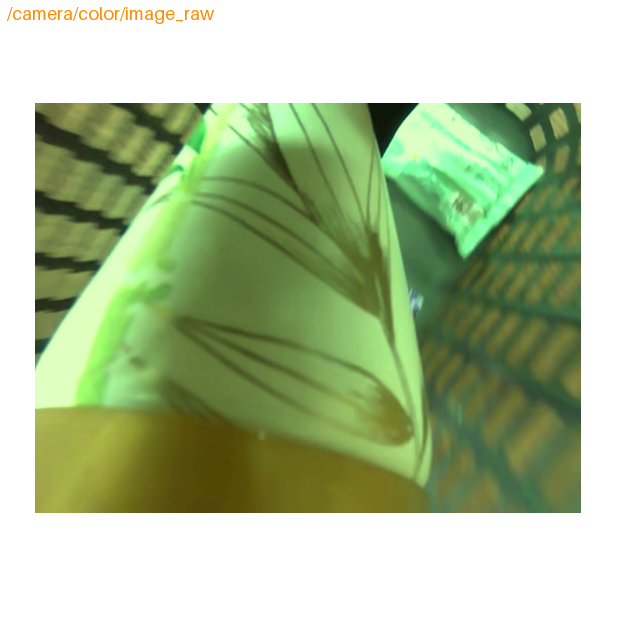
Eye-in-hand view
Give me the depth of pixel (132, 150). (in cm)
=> Estimated at 23.2 cm.
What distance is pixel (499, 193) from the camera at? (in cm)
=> Pixel (499, 193) sits about 28.3 cm away.
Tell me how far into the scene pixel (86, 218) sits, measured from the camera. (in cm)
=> 23.6 cm, roughly.
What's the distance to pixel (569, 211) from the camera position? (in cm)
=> About 21.8 cm.
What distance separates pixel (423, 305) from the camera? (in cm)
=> Its depth is about 31.2 cm.
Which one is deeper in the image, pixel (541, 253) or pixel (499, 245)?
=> Pixel (499, 245), it's more distant.
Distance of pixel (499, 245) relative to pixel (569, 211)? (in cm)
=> Approximately 5.8 cm.
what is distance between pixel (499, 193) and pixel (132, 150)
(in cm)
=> 26.5 cm or so.
